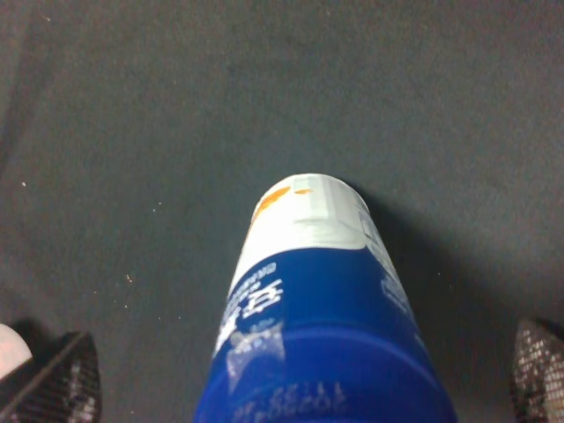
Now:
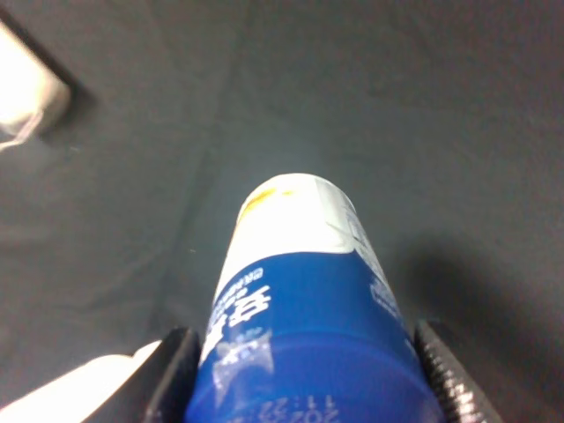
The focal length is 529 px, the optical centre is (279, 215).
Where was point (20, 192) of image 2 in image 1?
out of view
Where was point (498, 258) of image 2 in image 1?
[475, 202]
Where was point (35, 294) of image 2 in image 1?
out of view
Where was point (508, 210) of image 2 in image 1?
[497, 129]
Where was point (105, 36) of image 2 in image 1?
out of view
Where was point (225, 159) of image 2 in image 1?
[39, 35]
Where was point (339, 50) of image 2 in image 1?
out of view
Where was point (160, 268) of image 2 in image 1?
out of view
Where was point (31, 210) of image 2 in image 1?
out of view
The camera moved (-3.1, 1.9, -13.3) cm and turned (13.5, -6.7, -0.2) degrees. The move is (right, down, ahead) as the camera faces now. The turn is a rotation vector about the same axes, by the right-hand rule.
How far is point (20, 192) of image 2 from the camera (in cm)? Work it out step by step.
Match in image 1: out of view, so can't triangulate
Estimated depth ~ 39.1 cm
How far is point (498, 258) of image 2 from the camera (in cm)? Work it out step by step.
Match in image 1: (475, 202)
Lens distortion: small
Without the rotation = (475, 202) rotated by (-13.5, 6.7, 0.2) degrees = (555, 332)
Disparity in y = 332 - 258 = 74 px
Pixels from centre = 332 - 215 = 117 px
Depth = (focal length * move down - pixels from centre * move ahead) / disparity = (529 * 1.9 - 117 * (-13.3)) / 74 = (1005.1 - (-1556.1)) / 74 = 2561.2 / 74 = 34.6 cm
